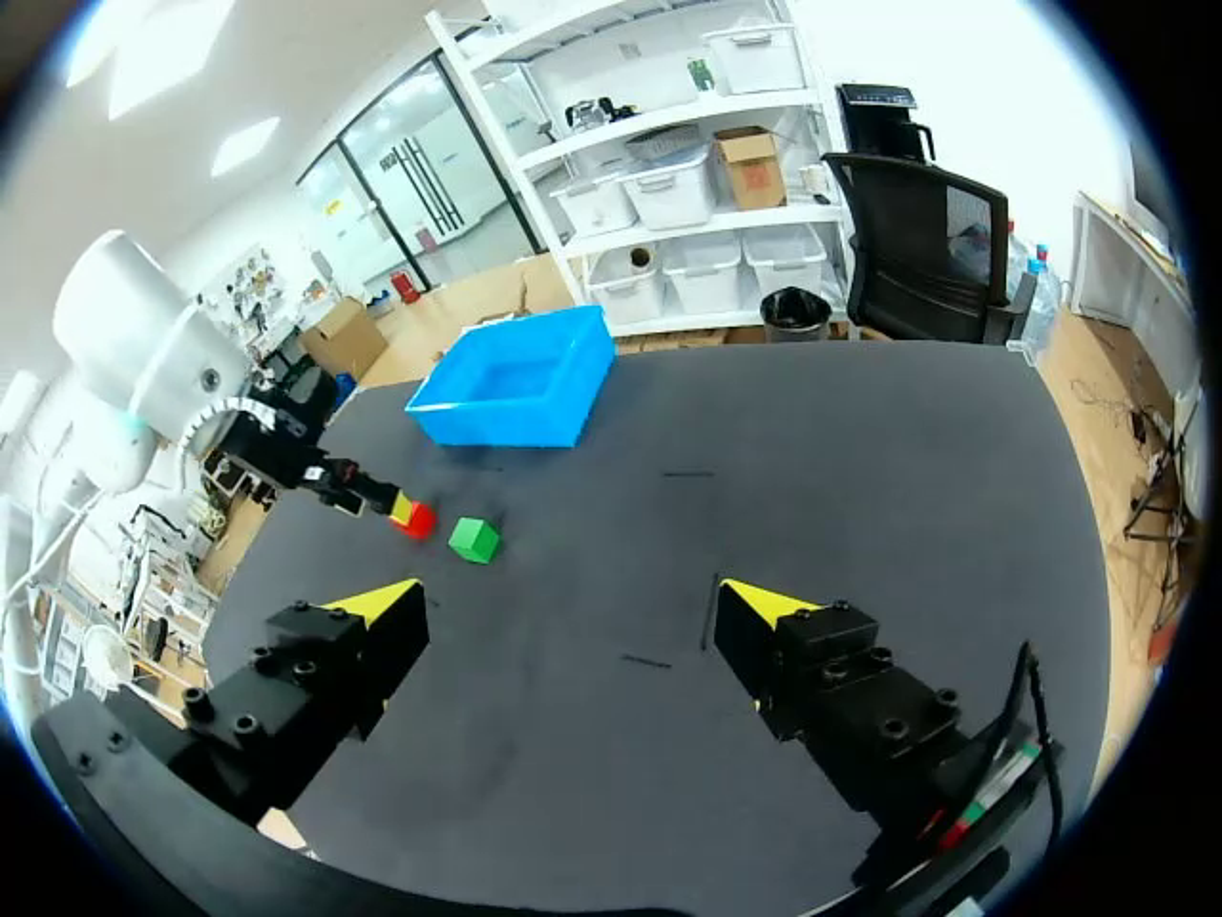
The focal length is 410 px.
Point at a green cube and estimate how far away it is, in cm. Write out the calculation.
Location: (472, 539)
Edges: (453, 529), (496, 551)
Size in the image = √((496 - 453)² + (551 - 529)²) = 48 px
True size ≈ 4.4 cm
Depth = focal length × true size / size in the image = 410 × 4.4 / 48 = 37.6 cm
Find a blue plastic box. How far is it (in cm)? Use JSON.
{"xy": [516, 383], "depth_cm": 54.3}
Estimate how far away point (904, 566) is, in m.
0.208
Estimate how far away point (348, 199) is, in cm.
318.4
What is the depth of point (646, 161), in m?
1.185
